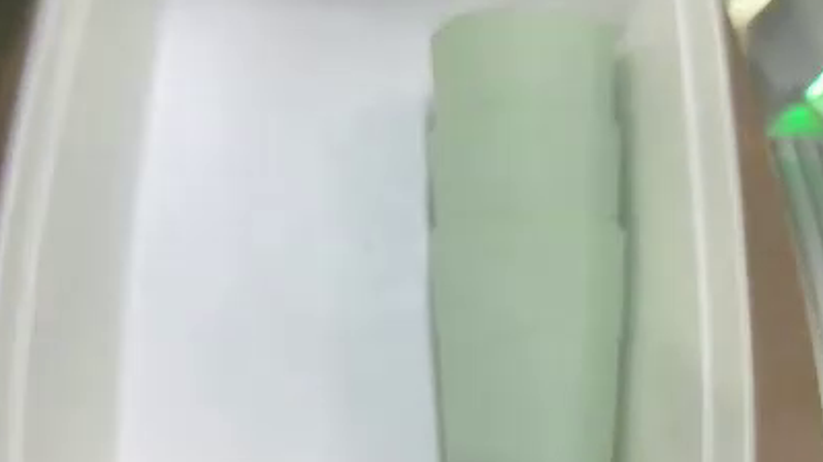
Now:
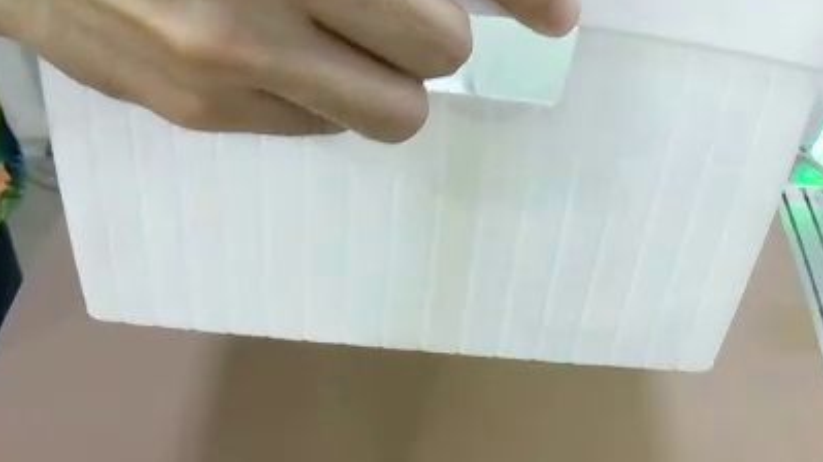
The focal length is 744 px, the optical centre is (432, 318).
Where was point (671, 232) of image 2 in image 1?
out of view
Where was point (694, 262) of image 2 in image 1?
out of view
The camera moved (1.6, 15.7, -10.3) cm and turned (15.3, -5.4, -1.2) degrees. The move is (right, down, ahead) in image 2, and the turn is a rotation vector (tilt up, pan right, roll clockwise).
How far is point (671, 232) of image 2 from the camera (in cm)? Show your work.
Same point in image 1: out of view, so can't triangulate
Depth: about 26.4 cm
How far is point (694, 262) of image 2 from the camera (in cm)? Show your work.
Same point in image 1: out of view, so can't triangulate
Depth: about 27.3 cm
